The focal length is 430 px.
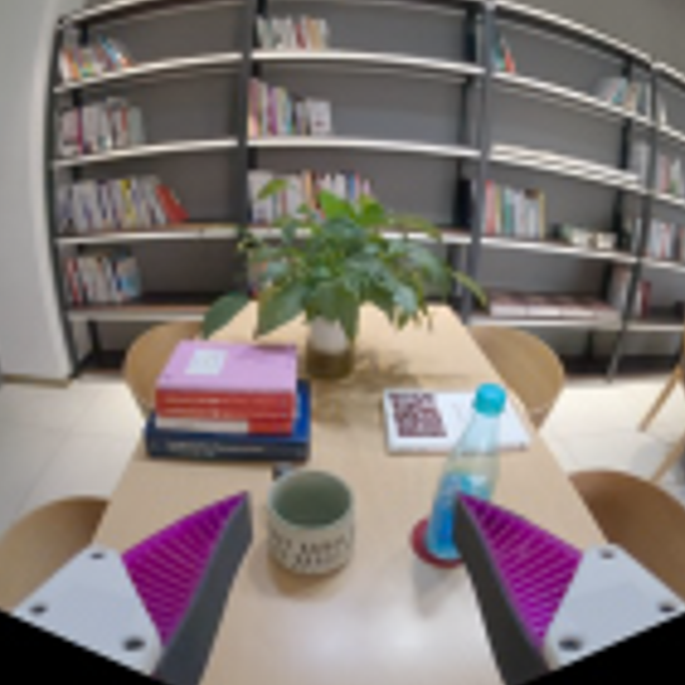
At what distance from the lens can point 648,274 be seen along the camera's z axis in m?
2.35

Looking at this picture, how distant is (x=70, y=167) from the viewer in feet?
6.15

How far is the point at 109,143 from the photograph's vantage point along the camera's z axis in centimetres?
172.4

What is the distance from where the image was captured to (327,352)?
82.7cm

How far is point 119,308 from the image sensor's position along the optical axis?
2.00 meters

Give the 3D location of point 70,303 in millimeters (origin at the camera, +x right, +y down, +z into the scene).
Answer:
(-1564, -215, 2072)

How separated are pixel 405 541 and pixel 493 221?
1.85 meters

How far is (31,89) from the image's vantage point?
4.487ft

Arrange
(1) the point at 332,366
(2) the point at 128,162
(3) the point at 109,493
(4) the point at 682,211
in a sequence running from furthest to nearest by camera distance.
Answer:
(4) the point at 682,211, (2) the point at 128,162, (3) the point at 109,493, (1) the point at 332,366

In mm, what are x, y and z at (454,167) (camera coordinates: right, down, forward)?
(586, -917, 2048)

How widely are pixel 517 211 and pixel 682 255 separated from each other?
1.41 meters

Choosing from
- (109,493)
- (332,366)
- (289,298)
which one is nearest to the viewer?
(289,298)

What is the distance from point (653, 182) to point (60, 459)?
10.927 feet

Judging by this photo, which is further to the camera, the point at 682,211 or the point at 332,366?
the point at 682,211

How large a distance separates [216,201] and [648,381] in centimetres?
292.8

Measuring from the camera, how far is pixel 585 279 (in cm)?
237.2

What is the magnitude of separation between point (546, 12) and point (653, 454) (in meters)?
2.29

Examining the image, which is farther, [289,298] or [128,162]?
[128,162]

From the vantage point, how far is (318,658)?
13.21 inches

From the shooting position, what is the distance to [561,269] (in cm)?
233.6

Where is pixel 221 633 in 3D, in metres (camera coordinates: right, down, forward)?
(-0.127, 0.304, 0.351)

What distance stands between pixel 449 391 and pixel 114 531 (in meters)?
0.65

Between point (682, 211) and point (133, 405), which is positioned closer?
point (133, 405)
